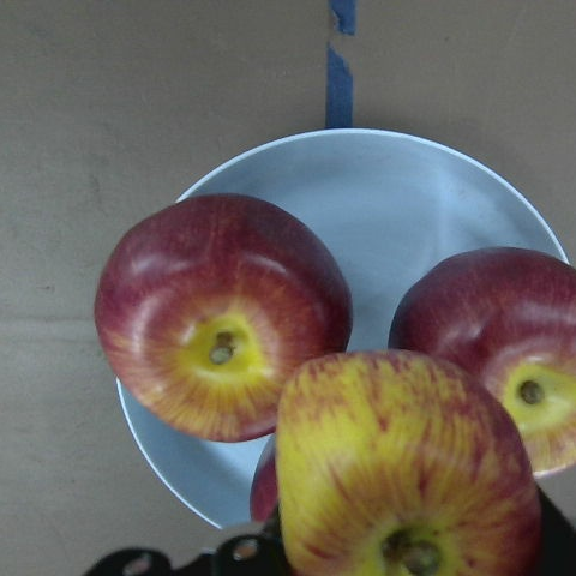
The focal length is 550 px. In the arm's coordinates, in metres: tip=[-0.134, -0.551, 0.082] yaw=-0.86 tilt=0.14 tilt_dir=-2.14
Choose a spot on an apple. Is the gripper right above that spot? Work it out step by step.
Apple: at (222, 293)
Spot straight below the gripper: (385, 381)
Offset right in the picture: about -0.050 m
Offset up in the picture: about 0.059 m
Picture right, in the arm's axes = (cos(yaw), sin(yaw)) = (cos(-0.86), sin(-0.86)) = (0.652, -0.758)
Picture up, in the arm's axes = (-sin(yaw), cos(yaw)) = (0.758, 0.652)
Move = offset right * picture right + offset up * picture up = -0.050 * (0.652, -0.758) + 0.059 * (0.758, 0.652) = (0.012, 0.076) m
New position = tip + move = (-0.134, -0.551) + (0.012, 0.076) = (-0.122, -0.475) m
Length of the move = sqrt(0.012^2 + 0.076^2) = 0.077 m
Lined up (within 0.02 m)? 0.077 >= 0.02, so no
